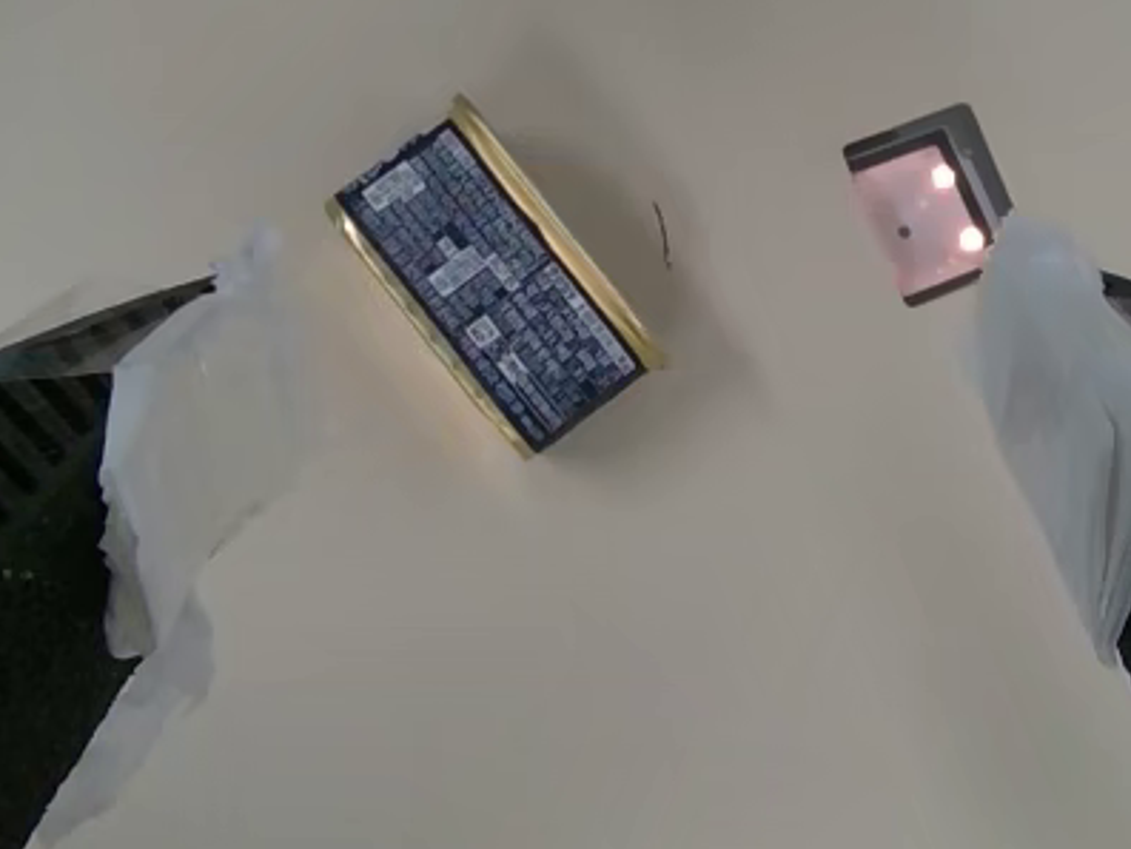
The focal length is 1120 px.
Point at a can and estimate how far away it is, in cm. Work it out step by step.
Location: (497, 289)
Edge pixels: (396, 153), (596, 412)
Apparent size = sqrt((596 - 396)**2 + (412 - 153)**2) = 327 px
True size ~ 9.4 cm
Depth = focal length * true size / apparent size = 1120 * 9.4 / 327 = 32.2 cm
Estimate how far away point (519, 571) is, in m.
0.353
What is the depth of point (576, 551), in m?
0.356
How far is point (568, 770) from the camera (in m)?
0.346
